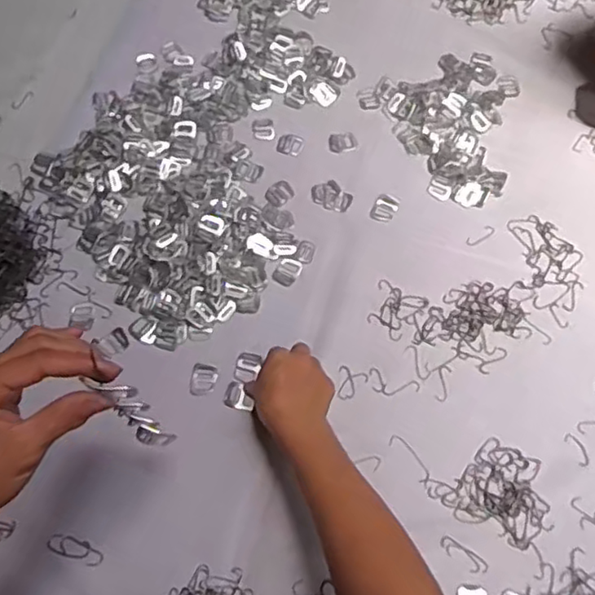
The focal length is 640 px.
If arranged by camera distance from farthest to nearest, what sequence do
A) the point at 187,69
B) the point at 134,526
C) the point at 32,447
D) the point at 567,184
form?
the point at 187,69, the point at 567,184, the point at 134,526, the point at 32,447

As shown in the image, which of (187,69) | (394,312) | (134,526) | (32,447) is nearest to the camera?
(32,447)

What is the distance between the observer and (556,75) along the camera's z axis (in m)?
0.851

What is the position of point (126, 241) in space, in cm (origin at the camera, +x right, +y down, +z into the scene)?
(-19.6, -6.4, 73.1)

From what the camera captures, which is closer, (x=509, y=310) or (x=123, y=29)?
(x=509, y=310)

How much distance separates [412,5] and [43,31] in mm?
516

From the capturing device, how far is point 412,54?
85.9 centimetres

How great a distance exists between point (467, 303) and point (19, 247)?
49.9 centimetres

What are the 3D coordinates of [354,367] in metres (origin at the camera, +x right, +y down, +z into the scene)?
(0.061, 0.074, 0.675)

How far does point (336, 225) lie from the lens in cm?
75.0

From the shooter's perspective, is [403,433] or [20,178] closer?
[403,433]

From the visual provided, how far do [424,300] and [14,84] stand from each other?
597 mm

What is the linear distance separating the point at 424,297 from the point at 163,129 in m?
0.387

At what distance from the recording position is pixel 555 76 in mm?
850

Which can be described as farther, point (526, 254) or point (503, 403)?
point (526, 254)

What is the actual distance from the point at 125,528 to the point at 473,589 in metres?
0.330

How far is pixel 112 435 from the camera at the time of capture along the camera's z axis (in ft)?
2.086

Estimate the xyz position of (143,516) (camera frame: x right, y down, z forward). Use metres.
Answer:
(-0.148, 0.211, 0.614)

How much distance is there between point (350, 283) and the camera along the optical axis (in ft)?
2.353

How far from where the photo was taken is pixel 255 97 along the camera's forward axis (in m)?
0.829

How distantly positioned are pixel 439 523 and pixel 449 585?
5.4cm

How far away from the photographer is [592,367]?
67.6cm

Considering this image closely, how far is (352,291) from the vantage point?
0.713m
